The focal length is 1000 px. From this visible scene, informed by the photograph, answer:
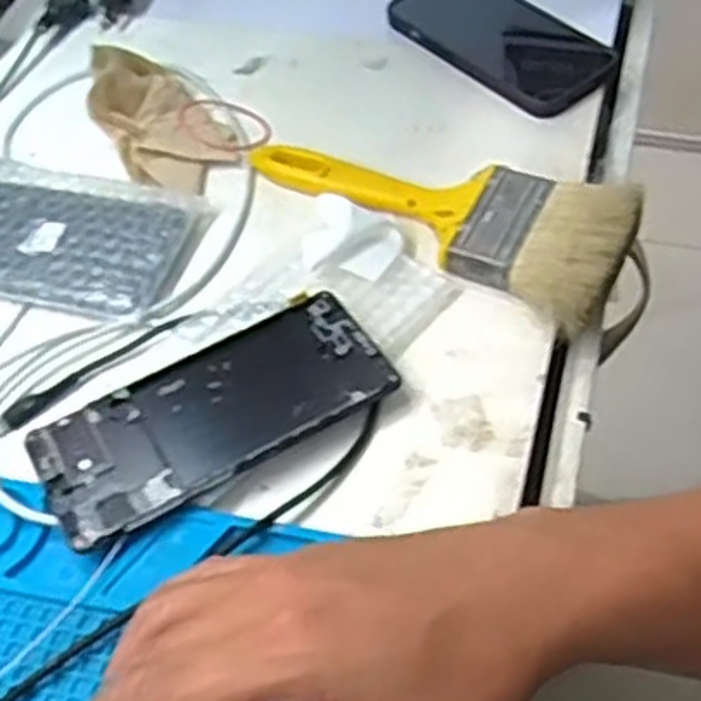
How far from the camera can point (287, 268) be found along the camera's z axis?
1.724ft

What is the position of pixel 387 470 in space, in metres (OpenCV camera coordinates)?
(0.017, 0.054, 0.452)

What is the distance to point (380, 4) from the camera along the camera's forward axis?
67.6 centimetres

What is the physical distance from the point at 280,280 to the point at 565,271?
0.478 ft

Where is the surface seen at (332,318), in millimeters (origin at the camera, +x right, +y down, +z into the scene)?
(-9, -16, 495)

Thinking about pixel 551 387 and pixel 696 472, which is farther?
pixel 696 472

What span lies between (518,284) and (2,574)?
0.27 meters

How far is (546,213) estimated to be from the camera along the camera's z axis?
1.695 feet

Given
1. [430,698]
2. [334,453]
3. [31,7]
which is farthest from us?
[31,7]

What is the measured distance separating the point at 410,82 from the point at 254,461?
0.30 metres

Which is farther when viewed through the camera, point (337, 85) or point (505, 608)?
point (337, 85)

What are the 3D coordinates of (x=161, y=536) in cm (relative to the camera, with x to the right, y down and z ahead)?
(-7.9, 7.8, 43.4)

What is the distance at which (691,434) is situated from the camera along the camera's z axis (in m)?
1.30

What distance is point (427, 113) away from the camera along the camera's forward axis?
0.61 metres

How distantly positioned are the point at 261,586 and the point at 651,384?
1.05 metres

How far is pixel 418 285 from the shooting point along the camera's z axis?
1.670 feet

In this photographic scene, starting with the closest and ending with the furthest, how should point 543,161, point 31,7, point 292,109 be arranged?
point 543,161 → point 292,109 → point 31,7

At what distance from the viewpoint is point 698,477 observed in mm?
1303

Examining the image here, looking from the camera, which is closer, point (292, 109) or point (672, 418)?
point (292, 109)

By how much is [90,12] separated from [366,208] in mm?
277

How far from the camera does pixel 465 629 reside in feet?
1.05

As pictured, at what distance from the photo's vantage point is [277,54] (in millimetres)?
666

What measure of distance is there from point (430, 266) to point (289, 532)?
0.16m
